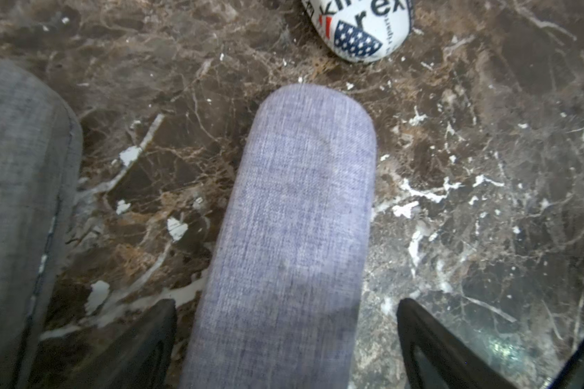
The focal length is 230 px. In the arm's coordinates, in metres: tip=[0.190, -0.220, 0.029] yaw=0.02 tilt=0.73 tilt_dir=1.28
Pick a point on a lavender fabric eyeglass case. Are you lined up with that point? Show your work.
Lavender fabric eyeglass case: at (297, 207)
Spot straight below the gripper: (285, 312)
Gap right in the image ≈ 0.002 m
Gap up in the image ≈ 0.038 m
Image right, in the arm's axes = (cos(yaw), sin(yaw)) = (cos(0.02), sin(0.02)) = (1.000, 0.020)
Image up, in the arm's axes = (-sin(yaw), cos(yaw)) = (-0.020, 1.000)
Move = gap right × image right + gap up × image up = 0.002 × (1.000, 0.020) + 0.038 × (-0.020, 1.000) = (0.001, 0.038) m
Target = tip + move = (0.190, -0.220) + (0.001, 0.038) = (0.191, -0.182) m
Distance to move = √(0.001² + 0.038²) = 0.038 m
Lined up (within 0.02 m)? 0.038 ≥ 0.02, so no
